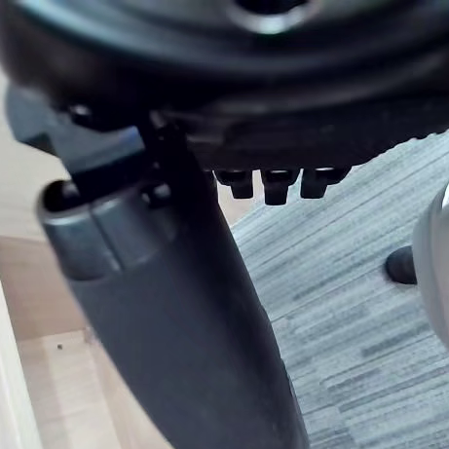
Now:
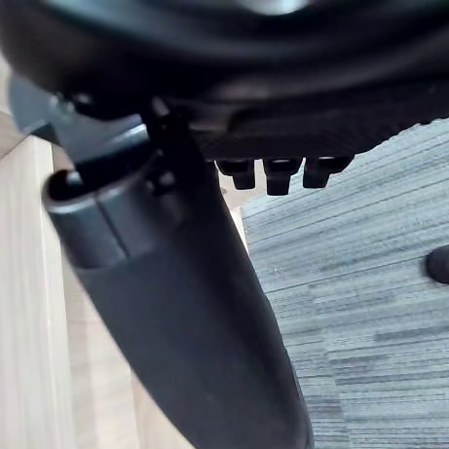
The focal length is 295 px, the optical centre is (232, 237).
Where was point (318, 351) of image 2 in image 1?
[314, 381]
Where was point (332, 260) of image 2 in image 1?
[302, 287]
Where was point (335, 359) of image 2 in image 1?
[332, 386]
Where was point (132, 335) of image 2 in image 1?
on the gripper
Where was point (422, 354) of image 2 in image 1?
[409, 358]
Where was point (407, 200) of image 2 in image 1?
[352, 216]
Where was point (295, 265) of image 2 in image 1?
[269, 301]
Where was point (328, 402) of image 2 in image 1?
[338, 433]
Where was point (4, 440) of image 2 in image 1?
out of view
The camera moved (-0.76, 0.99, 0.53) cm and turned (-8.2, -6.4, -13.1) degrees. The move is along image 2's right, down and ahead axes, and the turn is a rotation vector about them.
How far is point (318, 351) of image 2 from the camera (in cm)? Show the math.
Same point in image 1: (314, 381)
Lens distortion: small
With the camera's turn undone = (314, 381) rotated by (8.2, 6.4, 13.1) degrees = (315, 353)
Disparity in x = 315 - 318 = -3 px, too small to triangulate
Depth by eye ≈ 60.0 cm
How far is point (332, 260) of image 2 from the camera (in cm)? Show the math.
Same point in image 1: (302, 287)
Lens distortion: small
With the camera's turn undone = (302, 287) rotated by (8.2, 6.4, 13.1) degrees = (327, 264)
Disparity in x = 327 - 332 = -5 px, too small to triangulate
Depth by eye ≈ 60.5 cm
